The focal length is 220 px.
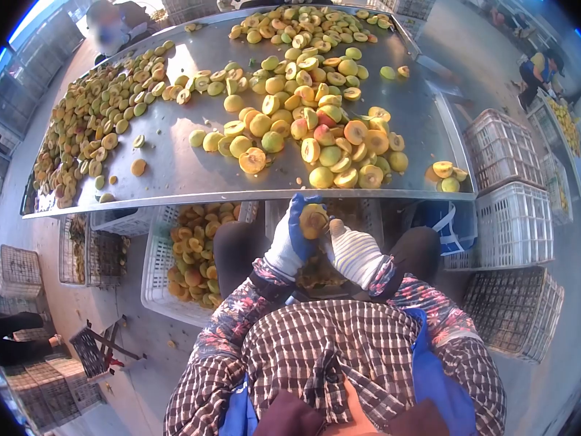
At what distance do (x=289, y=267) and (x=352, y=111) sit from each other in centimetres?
50.1

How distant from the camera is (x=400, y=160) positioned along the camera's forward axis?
0.552m

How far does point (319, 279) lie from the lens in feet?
2.353

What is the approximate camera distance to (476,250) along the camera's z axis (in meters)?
0.655

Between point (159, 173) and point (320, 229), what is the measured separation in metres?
0.517

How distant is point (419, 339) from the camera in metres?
0.231

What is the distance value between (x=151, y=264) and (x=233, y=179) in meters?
0.458

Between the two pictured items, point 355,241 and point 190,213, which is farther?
point 190,213

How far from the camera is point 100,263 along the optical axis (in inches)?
30.71

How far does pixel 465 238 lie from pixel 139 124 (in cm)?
131.2

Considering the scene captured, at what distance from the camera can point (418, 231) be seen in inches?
18.24

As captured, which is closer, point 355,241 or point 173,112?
point 355,241

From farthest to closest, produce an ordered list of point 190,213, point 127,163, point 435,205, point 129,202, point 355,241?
point 190,213 > point 435,205 > point 127,163 > point 129,202 > point 355,241

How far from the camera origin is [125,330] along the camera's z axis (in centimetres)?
85.2

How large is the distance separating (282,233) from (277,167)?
24.9 cm

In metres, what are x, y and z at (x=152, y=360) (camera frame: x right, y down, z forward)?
(-0.742, 0.743, 0.834)

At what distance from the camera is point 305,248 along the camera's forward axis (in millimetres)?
402

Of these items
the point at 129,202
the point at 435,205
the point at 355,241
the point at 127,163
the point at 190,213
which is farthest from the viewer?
the point at 190,213

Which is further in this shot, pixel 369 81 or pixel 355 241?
pixel 369 81

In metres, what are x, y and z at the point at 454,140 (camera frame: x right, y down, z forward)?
(0.544, -0.266, 0.560)

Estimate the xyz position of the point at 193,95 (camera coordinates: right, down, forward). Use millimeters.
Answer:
(-354, -448, 672)

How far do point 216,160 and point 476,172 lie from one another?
0.942m

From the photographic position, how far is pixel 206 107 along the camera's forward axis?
2.155 ft
